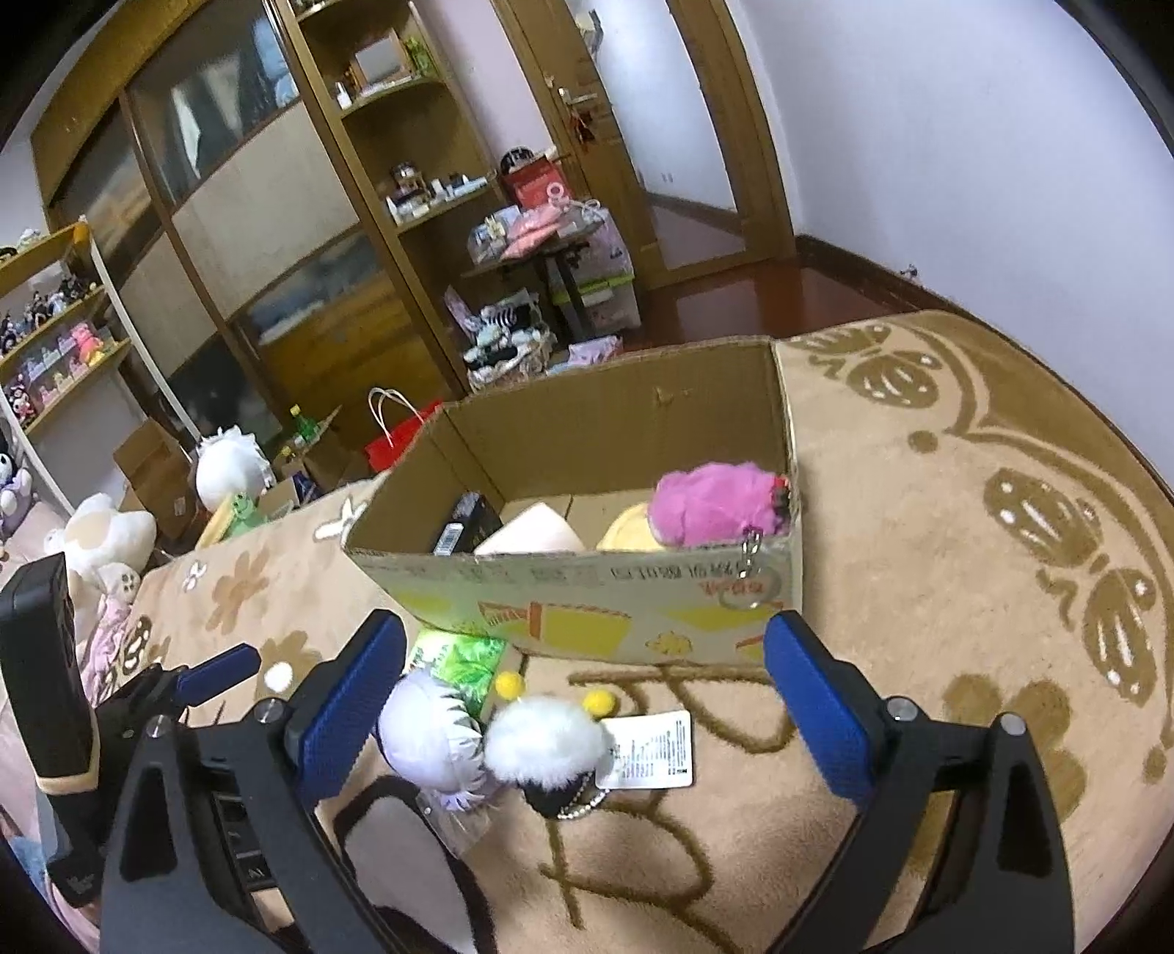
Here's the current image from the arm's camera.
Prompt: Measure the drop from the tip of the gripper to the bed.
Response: 12.7 centimetres

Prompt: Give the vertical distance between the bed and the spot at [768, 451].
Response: 2.8 centimetres

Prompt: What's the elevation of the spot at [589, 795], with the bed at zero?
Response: 0.0 centimetres

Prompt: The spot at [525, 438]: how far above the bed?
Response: 6.3 centimetres

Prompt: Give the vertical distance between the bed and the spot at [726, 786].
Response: 0.0 centimetres

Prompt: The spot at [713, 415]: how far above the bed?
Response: 6.1 centimetres

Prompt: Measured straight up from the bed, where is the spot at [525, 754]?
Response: 4.5 centimetres

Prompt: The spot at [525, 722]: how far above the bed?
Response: 4.5 centimetres

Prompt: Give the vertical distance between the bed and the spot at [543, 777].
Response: 3.9 centimetres

